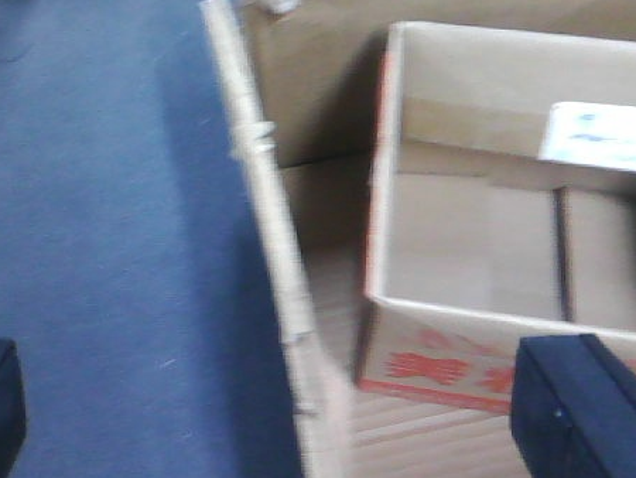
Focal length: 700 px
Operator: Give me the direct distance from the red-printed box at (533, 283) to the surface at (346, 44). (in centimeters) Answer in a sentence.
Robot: Going straight from the red-printed box at (533, 283) to the surface at (346, 44) covers 18.4 centimeters.
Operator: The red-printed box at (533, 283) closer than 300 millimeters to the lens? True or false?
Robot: False.
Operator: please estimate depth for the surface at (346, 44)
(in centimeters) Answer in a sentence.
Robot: Seen from the camera, the surface at (346, 44) lies at a depth of 36.6 centimeters.
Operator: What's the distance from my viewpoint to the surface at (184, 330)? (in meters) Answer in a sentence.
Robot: Along the camera's viewing axis, the surface at (184, 330) is 0.423 meters out.
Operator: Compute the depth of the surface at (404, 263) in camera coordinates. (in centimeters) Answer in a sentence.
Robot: The surface at (404, 263) appears at a camera distance of 40.7 centimeters.
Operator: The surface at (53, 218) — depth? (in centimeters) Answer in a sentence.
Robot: The distance between the lens and the surface at (53, 218) is 45.1 centimeters.
